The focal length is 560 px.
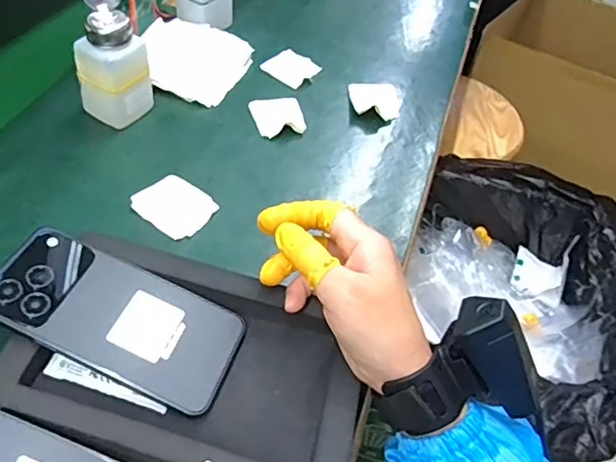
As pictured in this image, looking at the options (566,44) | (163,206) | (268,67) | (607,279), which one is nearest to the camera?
(163,206)

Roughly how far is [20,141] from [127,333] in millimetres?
249

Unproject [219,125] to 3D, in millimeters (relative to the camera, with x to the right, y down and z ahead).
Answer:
(-90, -105, 543)

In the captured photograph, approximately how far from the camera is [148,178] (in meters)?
0.484

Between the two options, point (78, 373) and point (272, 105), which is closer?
point (78, 373)

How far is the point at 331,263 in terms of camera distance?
0.330 m

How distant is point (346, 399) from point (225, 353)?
0.271 feet

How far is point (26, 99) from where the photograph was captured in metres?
0.546

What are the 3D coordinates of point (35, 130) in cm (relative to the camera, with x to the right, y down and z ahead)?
(-25.9, -9.6, 50.4)

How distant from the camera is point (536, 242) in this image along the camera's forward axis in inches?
32.11

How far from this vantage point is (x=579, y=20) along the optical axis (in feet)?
4.341

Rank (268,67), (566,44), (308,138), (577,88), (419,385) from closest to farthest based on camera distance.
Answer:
1. (419,385)
2. (308,138)
3. (268,67)
4. (577,88)
5. (566,44)

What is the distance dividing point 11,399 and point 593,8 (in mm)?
1411

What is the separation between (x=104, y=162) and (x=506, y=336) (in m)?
0.361

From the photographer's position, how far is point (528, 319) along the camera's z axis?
72.4cm

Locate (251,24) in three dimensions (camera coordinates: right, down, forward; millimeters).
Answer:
(-71, -255, 665)

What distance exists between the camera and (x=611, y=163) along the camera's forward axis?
1274 millimetres

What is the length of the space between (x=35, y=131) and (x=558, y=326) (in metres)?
0.653

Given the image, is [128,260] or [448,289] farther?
[448,289]

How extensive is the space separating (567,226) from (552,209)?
0.034m

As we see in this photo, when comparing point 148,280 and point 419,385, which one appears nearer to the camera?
point 419,385

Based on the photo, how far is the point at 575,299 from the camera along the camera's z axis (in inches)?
29.41

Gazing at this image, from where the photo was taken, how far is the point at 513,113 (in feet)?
3.619
